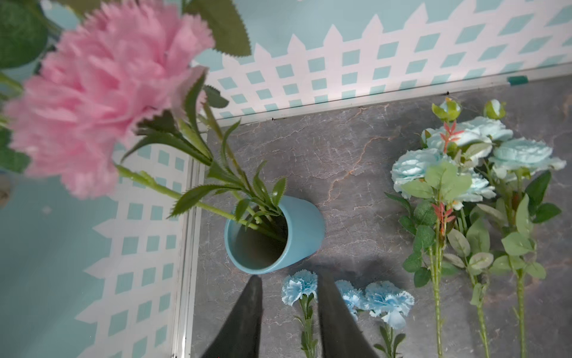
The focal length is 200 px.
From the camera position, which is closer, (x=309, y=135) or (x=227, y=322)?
(x=227, y=322)

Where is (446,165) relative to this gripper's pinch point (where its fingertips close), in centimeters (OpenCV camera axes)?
(19.0, -6.0, 14.6)

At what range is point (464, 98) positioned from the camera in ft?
1.233

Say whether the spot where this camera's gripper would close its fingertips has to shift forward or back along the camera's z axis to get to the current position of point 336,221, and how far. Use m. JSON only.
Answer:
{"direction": "forward", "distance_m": 0.287}

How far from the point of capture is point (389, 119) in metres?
0.401

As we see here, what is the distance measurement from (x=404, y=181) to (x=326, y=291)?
0.261m

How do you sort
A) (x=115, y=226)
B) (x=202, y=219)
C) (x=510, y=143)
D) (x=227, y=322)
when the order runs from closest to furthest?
(x=227, y=322), (x=510, y=143), (x=115, y=226), (x=202, y=219)

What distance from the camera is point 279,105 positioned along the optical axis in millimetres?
475

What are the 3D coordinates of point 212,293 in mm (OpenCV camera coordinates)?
(-157, 230, 409)

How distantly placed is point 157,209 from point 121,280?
0.448ft

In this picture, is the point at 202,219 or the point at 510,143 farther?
the point at 202,219

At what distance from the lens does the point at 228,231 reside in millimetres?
200

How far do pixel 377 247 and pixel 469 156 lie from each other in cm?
19.1

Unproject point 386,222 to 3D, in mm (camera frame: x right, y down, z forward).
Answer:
(177, 83, 362)

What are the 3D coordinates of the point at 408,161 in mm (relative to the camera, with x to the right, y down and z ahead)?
(168, -16, 280)

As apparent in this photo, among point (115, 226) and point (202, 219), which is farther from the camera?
point (202, 219)

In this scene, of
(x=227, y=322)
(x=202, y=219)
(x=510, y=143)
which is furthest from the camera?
(x=202, y=219)

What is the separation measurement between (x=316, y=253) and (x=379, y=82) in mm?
345

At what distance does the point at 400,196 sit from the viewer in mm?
366

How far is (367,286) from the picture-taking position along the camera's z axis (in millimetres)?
348

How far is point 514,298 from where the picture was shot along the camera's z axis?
11.86 inches

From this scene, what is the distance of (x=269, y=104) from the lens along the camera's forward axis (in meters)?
0.471

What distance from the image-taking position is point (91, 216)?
326mm

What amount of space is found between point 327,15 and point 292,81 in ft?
0.441

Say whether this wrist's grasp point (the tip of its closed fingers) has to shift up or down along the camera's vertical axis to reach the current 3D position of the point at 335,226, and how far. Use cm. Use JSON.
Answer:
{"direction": "down", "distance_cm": 4.4}

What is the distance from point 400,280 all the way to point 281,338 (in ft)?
0.758

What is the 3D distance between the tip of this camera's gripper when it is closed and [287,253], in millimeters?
92
